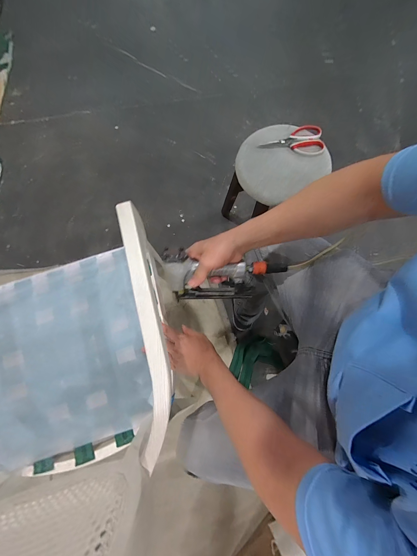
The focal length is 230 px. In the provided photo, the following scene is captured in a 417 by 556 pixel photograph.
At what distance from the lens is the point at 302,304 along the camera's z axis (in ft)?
1.57

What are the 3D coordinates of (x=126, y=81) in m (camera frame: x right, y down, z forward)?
(-0.488, -1.163, 1.349)

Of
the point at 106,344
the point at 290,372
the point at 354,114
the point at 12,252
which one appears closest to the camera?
the point at 290,372

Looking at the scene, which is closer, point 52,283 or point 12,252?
point 52,283

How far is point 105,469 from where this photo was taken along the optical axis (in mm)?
385

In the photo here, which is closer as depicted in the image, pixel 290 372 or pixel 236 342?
pixel 290 372

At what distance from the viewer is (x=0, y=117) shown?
1289mm

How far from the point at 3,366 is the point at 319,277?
76.2 centimetres

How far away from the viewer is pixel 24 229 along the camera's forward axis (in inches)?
43.53

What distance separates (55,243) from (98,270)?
0.69 m

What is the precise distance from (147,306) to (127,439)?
0.34 m

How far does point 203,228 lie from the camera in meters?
1.11

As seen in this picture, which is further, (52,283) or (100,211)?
(100,211)

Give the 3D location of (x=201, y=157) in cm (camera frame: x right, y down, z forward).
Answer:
(-3.8, -62.3, 117.2)

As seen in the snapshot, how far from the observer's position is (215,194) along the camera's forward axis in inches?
44.78

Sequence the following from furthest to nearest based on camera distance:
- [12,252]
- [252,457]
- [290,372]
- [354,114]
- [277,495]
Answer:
[354,114] → [12,252] → [290,372] → [252,457] → [277,495]

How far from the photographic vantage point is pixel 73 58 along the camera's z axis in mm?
1322

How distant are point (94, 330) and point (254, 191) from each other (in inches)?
22.49

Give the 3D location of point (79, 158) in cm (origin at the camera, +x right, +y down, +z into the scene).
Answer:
(-68.6, -63.3, 120.6)

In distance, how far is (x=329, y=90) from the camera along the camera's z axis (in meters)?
1.11

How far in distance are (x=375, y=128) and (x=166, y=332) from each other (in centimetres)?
162.2

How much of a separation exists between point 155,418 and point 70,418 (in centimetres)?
31.2

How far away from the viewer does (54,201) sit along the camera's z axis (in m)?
1.20
